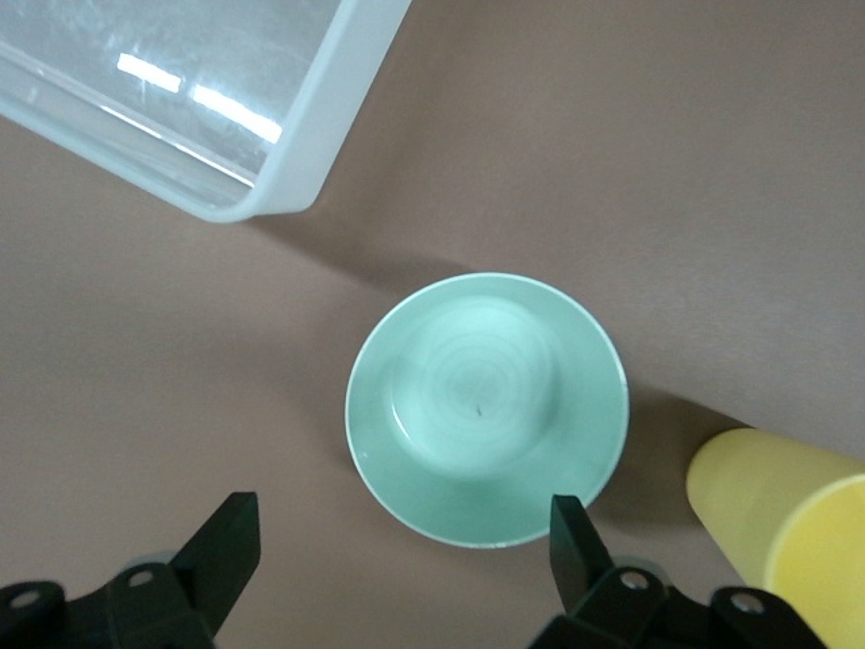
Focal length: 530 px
If the gripper shifted slightly right, as seen from its camera, would its distance to the cup become smaller or larger?
smaller
For someone facing the lens head-on, which arm, right or left, could reach the cup without crossing their body?
left
